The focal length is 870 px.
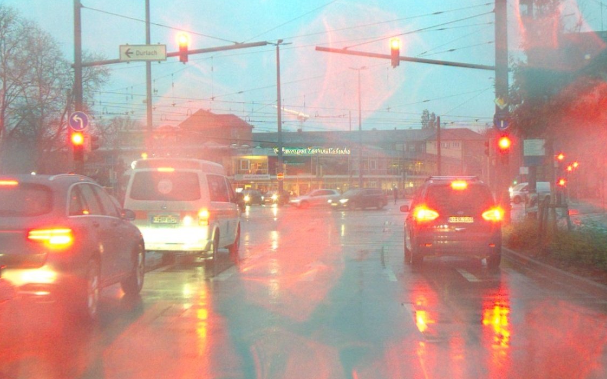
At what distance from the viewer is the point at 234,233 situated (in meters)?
20.6

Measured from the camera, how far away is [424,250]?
57.1 ft

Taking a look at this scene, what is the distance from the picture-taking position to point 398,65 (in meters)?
28.6

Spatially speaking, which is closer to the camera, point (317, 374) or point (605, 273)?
point (317, 374)

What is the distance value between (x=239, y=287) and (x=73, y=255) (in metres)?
8.52

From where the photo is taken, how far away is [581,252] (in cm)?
1600

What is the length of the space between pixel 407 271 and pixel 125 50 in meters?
14.5

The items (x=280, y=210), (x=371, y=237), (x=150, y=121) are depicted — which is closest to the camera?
(x=371, y=237)

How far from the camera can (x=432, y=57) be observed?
2876 cm

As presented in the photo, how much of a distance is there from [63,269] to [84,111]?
1973cm

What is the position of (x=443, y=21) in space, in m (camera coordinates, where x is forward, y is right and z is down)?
(28.61, 4.60, -5.26)

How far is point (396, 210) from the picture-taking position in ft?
57.4

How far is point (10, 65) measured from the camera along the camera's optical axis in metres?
27.6

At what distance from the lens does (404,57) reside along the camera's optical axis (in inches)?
1131

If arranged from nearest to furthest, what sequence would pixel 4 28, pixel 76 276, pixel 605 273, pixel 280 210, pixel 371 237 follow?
pixel 76 276 < pixel 605 273 < pixel 371 237 < pixel 4 28 < pixel 280 210

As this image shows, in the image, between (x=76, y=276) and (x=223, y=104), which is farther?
(x=223, y=104)

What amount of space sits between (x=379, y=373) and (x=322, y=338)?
1.68m

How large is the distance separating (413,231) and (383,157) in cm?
155

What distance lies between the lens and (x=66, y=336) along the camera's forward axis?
9.24m

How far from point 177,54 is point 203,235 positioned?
12064 mm

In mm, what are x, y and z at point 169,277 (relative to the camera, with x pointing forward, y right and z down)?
(17579, -2692, 1692)

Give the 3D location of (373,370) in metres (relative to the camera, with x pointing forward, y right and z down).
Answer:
(7.43, 0.59, 1.47)

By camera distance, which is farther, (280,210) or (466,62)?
(280,210)
